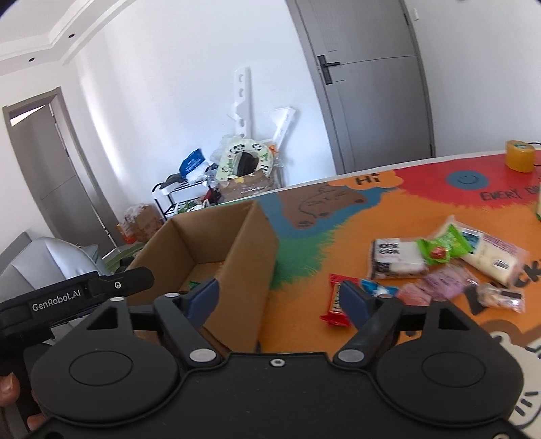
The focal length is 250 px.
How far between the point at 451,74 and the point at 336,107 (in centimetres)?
89.4

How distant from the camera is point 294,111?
1.616 metres

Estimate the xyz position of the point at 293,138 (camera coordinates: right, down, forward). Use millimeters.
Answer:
(118, -649, 1876)

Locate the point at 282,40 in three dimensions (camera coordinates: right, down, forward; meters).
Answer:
(0.035, -1.315, 1.475)

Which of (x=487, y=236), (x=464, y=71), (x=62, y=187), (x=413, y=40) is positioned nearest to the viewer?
(x=487, y=236)

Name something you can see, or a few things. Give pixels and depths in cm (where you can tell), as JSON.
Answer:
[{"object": "black-and-white packet", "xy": [396, 258], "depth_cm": 26.0}, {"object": "white packet", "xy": [489, 255], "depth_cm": 20.8}, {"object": "red bar", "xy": [335, 300]}, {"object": "yellow tape roll", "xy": [519, 155]}, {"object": "blue wrapper", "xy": [376, 288], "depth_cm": 23.9}, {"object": "colourful table mat", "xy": [321, 216], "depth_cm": 44.3}]

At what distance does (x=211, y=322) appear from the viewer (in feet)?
0.600

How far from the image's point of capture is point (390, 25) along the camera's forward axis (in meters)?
1.268

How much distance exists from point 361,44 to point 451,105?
2.494 ft

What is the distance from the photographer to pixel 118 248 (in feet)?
8.200

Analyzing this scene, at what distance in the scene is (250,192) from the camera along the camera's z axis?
5.955 ft

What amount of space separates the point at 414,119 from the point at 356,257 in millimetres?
1825

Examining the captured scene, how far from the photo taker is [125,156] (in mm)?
2158

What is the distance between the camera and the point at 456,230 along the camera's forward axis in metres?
0.249

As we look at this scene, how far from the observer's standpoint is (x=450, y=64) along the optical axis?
3.235 ft

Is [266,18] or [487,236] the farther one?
[266,18]

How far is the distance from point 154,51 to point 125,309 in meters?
2.324

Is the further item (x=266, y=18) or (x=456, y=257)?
(x=266, y=18)
